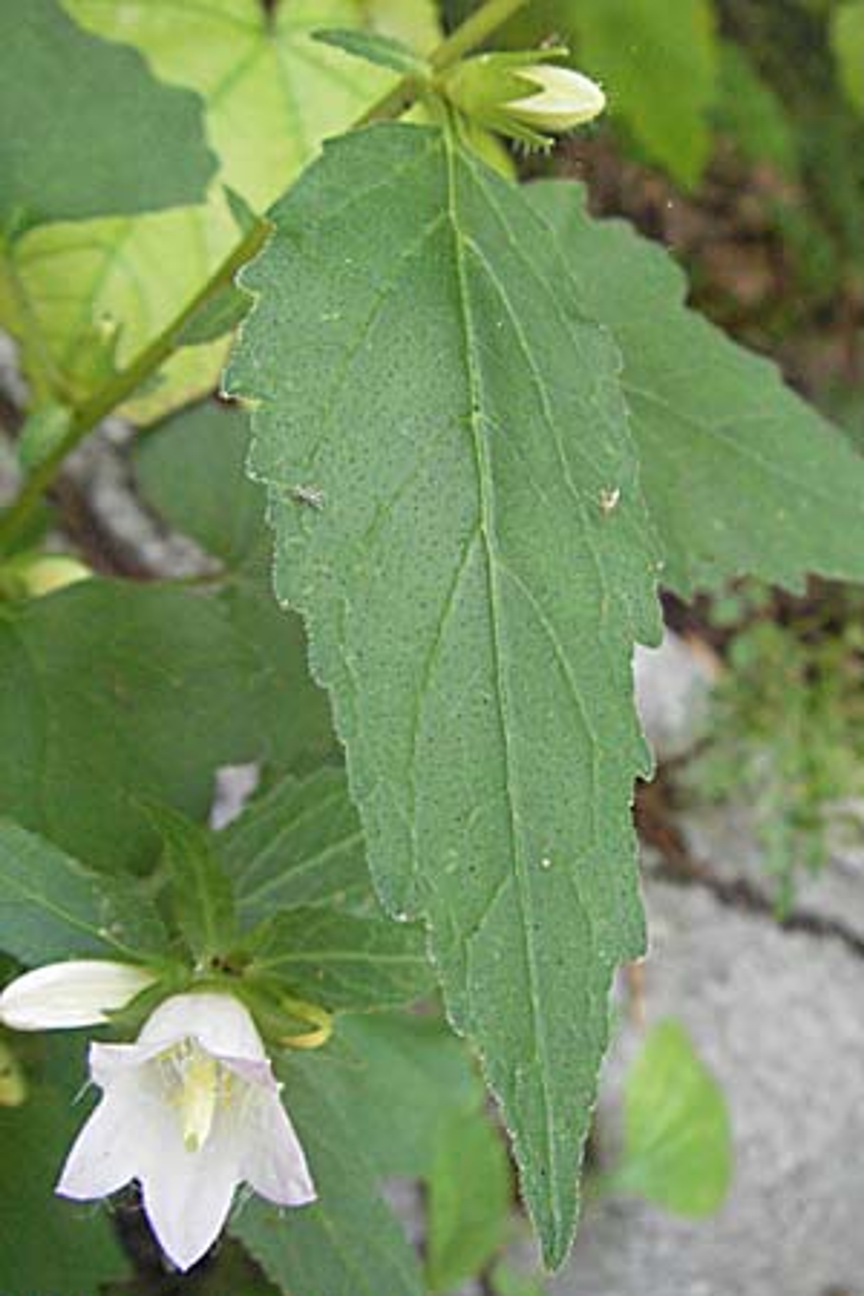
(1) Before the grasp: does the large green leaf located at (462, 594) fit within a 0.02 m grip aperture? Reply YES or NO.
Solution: NO.
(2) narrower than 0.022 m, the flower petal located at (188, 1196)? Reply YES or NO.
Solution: YES.
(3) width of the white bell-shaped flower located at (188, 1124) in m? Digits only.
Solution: 0.028
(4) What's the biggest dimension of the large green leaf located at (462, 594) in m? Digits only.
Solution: 0.112
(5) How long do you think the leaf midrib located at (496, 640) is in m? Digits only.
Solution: 0.110
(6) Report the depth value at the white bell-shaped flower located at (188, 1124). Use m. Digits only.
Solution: 0.306
